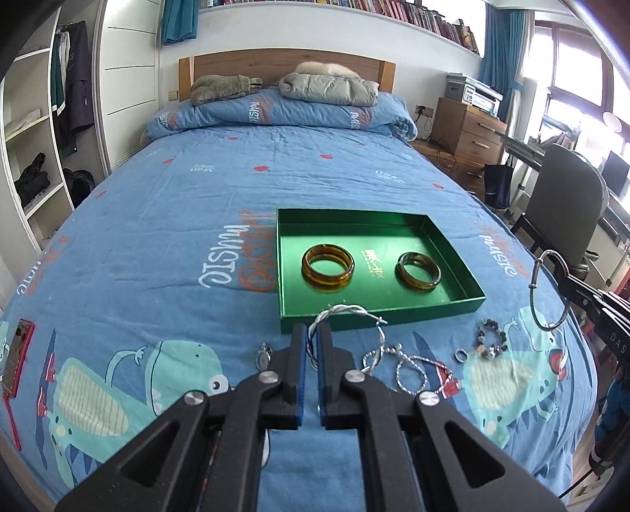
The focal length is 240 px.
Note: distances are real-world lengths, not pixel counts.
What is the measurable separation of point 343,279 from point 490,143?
1952 mm

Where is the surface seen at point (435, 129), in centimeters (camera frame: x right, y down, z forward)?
(103.4, -113.1, 159.4)

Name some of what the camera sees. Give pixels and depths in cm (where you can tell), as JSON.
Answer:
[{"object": "green tray", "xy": [374, 289], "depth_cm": 33.0}, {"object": "twisted silver bangle", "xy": [347, 314]}]

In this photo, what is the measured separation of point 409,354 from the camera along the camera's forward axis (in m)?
0.26

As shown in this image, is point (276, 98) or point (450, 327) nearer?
point (450, 327)

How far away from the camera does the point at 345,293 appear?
12.59 inches

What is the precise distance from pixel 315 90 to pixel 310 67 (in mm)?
248

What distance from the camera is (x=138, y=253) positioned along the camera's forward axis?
343mm

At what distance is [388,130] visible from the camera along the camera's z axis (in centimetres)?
122.0

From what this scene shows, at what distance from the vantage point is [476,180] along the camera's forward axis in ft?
5.07

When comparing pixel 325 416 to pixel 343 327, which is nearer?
pixel 325 416

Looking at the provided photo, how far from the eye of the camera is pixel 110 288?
28.5cm

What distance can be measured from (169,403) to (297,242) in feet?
0.98

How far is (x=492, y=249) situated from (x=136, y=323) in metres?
0.69

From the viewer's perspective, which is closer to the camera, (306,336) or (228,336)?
(306,336)

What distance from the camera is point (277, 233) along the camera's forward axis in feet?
1.18

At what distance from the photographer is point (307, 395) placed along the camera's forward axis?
0.23 metres

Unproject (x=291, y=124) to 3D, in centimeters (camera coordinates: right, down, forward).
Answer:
(-10.8, -74.8, 112.9)
